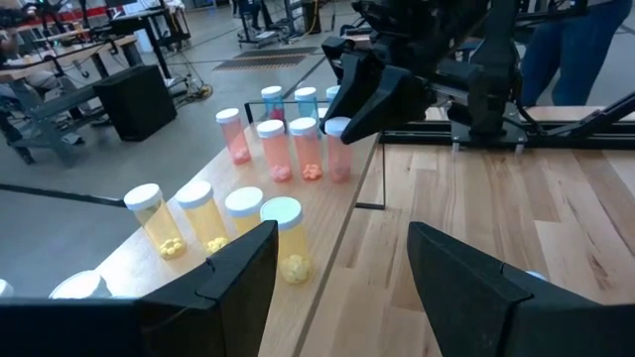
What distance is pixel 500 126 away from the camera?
58.8 centimetres

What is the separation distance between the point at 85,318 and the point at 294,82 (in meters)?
3.788

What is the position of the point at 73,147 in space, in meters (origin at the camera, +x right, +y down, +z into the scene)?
(-2.425, -0.334, 3.139)

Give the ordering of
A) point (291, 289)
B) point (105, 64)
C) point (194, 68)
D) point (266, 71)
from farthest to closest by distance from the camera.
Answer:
point (194, 68) > point (266, 71) > point (105, 64) > point (291, 289)

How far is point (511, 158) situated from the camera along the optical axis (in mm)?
567

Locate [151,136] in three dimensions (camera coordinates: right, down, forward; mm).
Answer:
(-1632, -434, 3102)

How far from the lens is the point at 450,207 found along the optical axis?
0.483m

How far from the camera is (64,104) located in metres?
2.840

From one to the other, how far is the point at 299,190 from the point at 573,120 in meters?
0.609

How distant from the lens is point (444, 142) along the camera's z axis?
63.0cm

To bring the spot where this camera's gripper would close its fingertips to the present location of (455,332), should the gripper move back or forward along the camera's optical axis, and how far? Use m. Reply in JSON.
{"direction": "back", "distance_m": 0.031}

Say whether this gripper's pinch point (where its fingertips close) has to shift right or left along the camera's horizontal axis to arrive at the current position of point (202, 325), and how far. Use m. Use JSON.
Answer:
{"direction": "left", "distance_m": 0.028}

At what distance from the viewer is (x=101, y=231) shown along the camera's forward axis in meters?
1.940

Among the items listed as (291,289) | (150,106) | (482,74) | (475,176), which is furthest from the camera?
(150,106)

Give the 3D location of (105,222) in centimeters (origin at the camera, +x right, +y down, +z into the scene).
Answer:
(-135.2, 26.3, 201.4)

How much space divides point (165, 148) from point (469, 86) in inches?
115.99

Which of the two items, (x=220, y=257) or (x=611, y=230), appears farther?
(x=611, y=230)

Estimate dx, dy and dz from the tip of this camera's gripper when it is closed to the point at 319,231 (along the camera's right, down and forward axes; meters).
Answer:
(-0.010, 0.024, 0.162)

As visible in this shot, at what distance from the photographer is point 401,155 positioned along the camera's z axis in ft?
2.063

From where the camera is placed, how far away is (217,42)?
564.4cm

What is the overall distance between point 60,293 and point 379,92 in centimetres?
25.9

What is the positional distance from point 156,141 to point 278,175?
302.7cm

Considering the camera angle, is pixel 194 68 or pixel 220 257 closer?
pixel 220 257

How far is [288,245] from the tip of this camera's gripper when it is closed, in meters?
0.109

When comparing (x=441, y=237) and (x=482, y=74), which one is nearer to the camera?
(x=441, y=237)

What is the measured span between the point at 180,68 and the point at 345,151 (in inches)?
192.36

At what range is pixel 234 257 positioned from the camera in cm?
7.6
